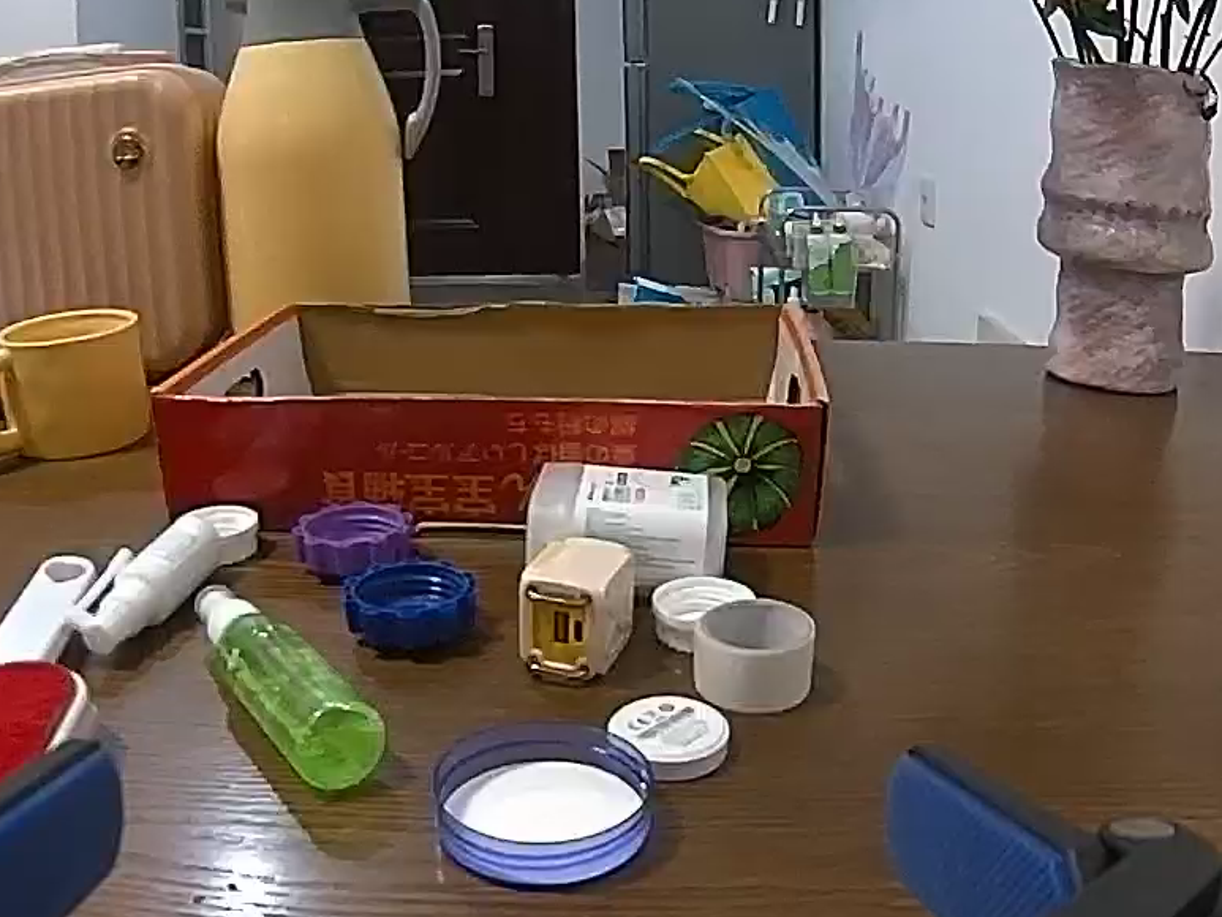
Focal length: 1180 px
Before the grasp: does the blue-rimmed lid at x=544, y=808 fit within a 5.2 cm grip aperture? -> no
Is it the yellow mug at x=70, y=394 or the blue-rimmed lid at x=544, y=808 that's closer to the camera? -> the blue-rimmed lid
